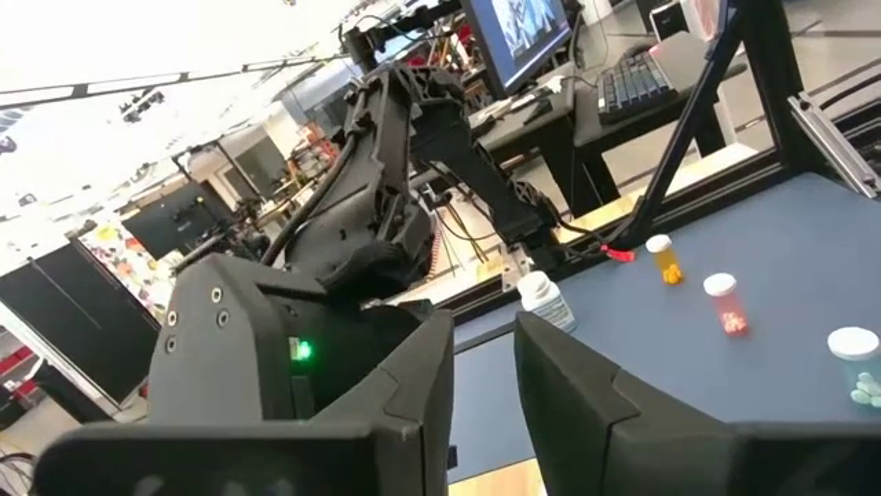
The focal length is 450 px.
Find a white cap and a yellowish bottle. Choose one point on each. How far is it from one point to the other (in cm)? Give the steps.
White cap: at (851, 342), depth ≈ 30.8 cm
Yellowish bottle: at (658, 245), depth ≈ 52.8 cm
Difference across the image ≈ 7.6 cm
Depth difference = 52.8 - 30.8 = 22.0 cm
Straight-line distance = √(difference across the image² + depth difference²) = √(7.6² + 22.0²) = 23.3 cm
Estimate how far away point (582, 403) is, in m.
0.06
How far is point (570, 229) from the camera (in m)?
0.72
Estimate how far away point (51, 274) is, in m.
4.00
